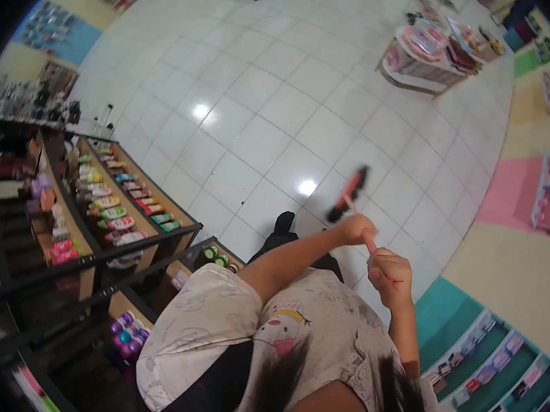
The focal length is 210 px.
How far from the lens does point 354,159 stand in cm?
120.0

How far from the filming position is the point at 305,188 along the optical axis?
1242mm

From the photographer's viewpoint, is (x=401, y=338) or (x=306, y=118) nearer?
(x=401, y=338)

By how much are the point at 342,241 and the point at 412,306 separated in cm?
22.9

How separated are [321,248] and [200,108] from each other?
132.8cm

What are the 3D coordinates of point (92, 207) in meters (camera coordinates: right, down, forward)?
(-0.989, -0.005, 0.826)

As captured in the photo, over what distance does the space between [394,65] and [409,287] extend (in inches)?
52.88

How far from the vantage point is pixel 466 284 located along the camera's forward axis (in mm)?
1178

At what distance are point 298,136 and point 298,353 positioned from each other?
1225 millimetres

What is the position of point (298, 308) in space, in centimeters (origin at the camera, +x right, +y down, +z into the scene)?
(2.6, 11.6, 21.8)

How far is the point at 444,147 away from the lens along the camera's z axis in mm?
1071

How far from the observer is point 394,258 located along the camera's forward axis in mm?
270

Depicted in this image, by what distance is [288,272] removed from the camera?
38.4 cm

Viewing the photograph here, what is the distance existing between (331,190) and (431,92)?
1062mm

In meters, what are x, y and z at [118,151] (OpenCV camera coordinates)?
(-1.341, -0.477, 1.402)

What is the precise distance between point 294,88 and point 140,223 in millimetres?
1230

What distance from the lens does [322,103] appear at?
1.204m

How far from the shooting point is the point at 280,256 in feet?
1.235

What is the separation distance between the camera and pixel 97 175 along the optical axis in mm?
947
